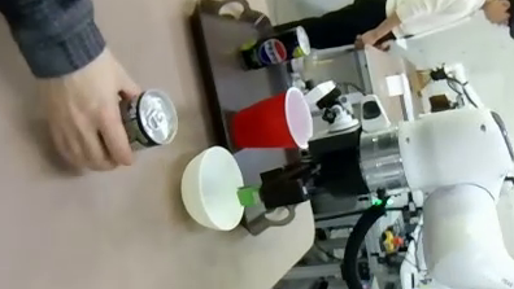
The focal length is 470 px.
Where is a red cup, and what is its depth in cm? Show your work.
Location: (277, 122)
Edges: (271, 96), (272, 147)
Apparent size = √((272 − 271)² + (147 − 96)²) = 51 px
Physical size ≈ 7.9 cm
Distance = focal length × physical size ÷ apparent size = 470 × 7.9 ÷ 51 = 72.8 cm
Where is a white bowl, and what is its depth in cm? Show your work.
Location: (210, 182)
Edges: (212, 147), (212, 228)
Apparent size = 228 − 147 = 81 px
Physical size ≈ 10.6 cm
Distance = focal length × physical size ÷ apparent size = 470 × 10.6 ÷ 81 = 61.5 cm
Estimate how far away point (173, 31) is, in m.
0.635
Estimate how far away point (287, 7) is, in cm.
344.3
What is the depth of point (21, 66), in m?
0.394
